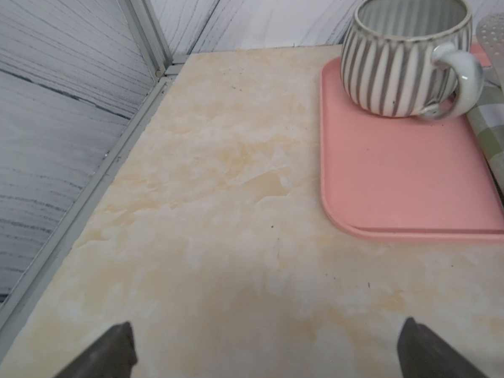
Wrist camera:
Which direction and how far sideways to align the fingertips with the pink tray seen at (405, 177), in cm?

Right 11.2 cm

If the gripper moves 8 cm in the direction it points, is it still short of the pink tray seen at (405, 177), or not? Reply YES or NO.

YES

